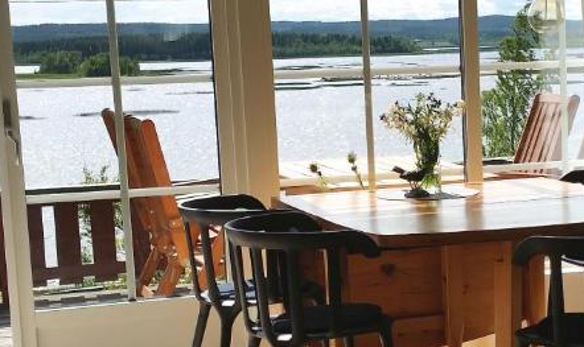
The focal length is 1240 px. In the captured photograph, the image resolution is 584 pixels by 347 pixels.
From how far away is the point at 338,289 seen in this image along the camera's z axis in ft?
12.4

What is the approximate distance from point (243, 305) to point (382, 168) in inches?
64.9

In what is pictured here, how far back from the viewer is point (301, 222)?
4245 mm

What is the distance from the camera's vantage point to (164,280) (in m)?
5.26

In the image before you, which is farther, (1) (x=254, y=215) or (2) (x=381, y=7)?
(2) (x=381, y=7)

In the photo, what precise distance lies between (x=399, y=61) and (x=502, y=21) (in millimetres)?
539

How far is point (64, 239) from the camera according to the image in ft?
16.9

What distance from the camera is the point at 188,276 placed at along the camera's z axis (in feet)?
17.5

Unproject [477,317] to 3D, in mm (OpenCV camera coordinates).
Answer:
(761, 590, 5015)

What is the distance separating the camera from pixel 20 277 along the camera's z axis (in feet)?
16.8

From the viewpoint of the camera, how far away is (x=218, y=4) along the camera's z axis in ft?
17.2

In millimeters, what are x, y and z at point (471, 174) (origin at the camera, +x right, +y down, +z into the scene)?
(822, 4, 5654)

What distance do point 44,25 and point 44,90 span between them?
26 cm

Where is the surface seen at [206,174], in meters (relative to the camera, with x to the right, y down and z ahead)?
(-0.36, 0.01, 5.28)

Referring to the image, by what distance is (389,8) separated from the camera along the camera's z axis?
549cm

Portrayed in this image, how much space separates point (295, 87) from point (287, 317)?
1543 mm

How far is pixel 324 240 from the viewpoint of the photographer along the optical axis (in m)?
3.68

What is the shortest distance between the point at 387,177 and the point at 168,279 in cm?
108

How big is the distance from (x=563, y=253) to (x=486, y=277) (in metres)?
1.70

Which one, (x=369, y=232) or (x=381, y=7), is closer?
(x=369, y=232)

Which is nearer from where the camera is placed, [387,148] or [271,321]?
[271,321]
